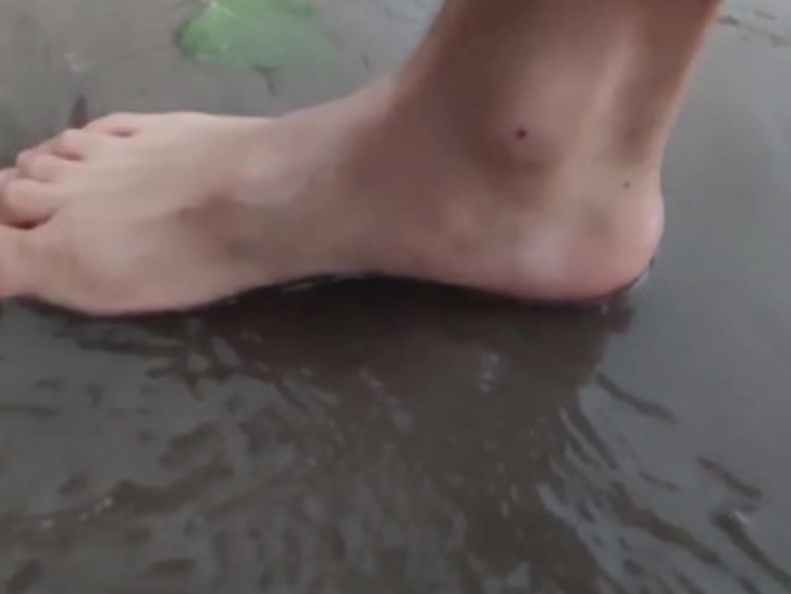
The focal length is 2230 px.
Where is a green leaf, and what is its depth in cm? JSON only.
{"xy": [256, 27], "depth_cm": 85.4}
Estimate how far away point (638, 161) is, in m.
0.709
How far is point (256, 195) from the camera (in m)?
0.733
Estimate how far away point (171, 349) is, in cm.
72.1
